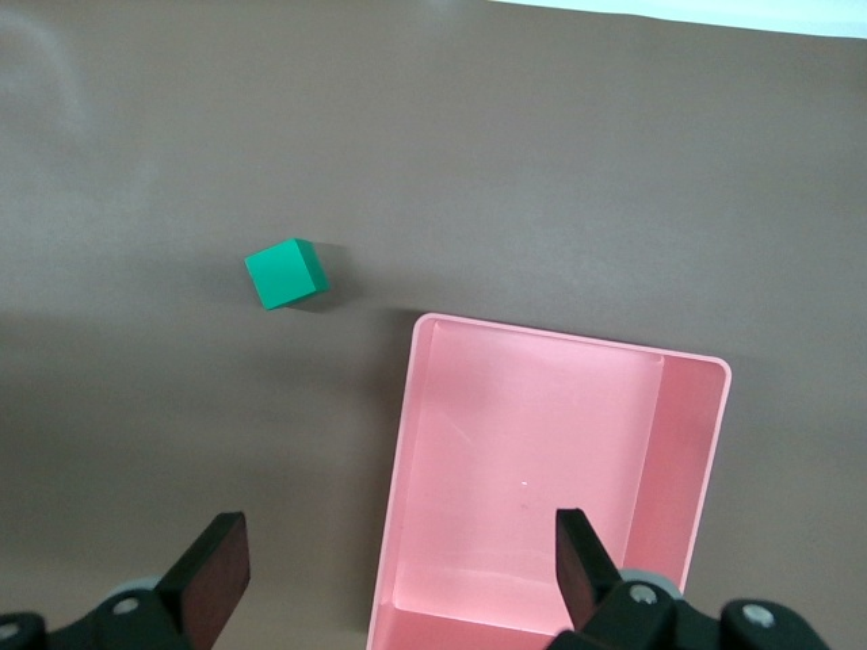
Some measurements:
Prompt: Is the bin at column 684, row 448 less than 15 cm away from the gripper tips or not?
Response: nope

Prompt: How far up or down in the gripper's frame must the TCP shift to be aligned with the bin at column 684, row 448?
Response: down 7.3 cm

